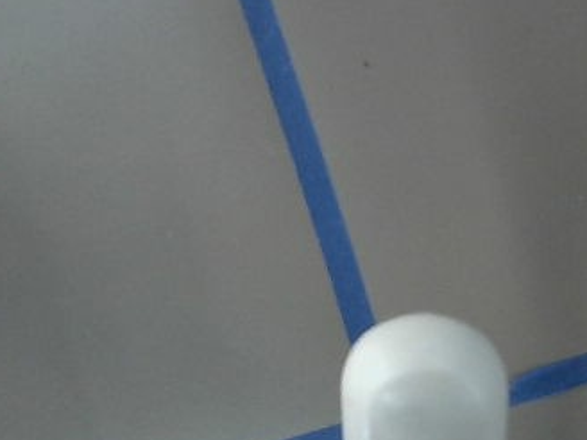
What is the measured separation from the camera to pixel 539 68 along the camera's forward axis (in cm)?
25.8

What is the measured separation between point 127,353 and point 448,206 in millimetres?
115

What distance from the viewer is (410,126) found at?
0.26 meters

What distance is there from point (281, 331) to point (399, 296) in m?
0.04

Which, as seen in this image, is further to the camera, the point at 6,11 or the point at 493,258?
the point at 6,11

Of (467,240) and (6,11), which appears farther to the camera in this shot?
(6,11)

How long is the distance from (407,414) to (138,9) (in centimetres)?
19.5

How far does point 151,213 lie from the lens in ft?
0.91

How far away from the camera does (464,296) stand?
0.847 feet

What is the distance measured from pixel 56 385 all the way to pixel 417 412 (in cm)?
18.1

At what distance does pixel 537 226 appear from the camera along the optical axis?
25.6 centimetres

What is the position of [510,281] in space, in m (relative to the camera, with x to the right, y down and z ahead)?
(0.068, 0.019, 0.256)

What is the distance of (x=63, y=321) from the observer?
0.28 m

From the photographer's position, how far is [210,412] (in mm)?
270

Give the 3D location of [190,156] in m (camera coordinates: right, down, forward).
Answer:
(-0.033, -0.021, 0.276)

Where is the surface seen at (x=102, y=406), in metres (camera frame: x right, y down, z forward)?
(-0.063, 0.062, 0.276)

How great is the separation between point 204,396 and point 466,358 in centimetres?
15.3

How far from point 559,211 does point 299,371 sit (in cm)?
9.6

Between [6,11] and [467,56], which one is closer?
[467,56]

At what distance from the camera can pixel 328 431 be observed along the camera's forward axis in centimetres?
26.3

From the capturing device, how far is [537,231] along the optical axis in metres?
0.26
